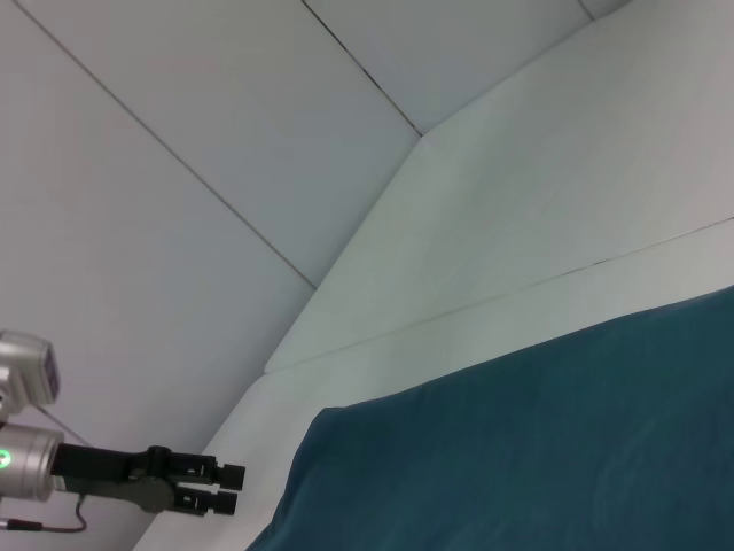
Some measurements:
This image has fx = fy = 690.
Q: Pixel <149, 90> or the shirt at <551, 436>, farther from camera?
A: pixel <149, 90>
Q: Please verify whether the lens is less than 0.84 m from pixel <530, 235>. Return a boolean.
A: True
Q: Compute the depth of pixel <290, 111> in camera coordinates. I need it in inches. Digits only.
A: 46.0
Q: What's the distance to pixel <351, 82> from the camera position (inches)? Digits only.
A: 48.8
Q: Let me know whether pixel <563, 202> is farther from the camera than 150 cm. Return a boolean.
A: False
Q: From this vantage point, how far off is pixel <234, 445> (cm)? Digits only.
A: 89.3
